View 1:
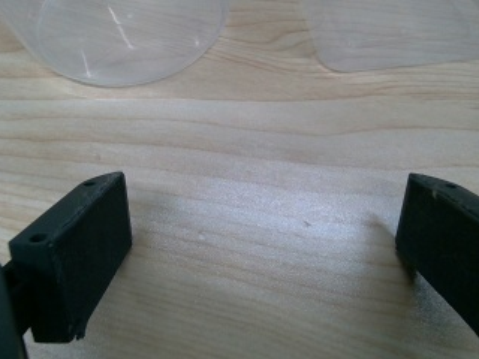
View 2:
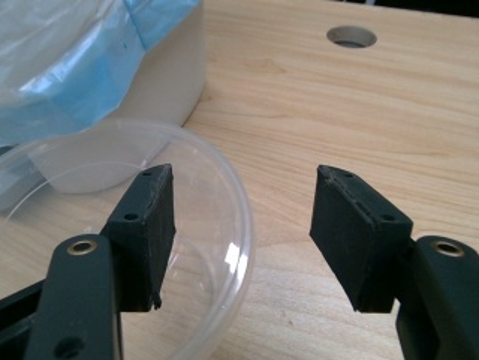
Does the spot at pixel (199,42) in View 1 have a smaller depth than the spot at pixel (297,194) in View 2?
yes
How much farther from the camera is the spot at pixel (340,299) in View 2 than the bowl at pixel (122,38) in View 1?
0.025 m
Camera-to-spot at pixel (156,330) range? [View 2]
approx. 0.153 m
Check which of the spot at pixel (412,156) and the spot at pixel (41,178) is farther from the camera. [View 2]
the spot at pixel (412,156)
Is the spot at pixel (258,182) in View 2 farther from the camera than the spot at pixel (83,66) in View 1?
yes
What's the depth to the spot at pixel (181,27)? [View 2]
approx. 0.207 m
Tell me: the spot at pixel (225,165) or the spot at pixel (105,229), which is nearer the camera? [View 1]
the spot at pixel (105,229)
